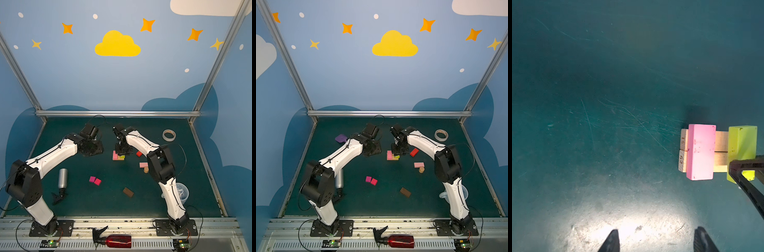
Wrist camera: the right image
What's the left-right separation from the fingertips to the pink block @ 701,152 (m)?
Answer: 0.053 to the right
Would the pink block @ 701,152 remain out ahead of the end effector after it moves 0.06 m forward?
Answer: Yes.
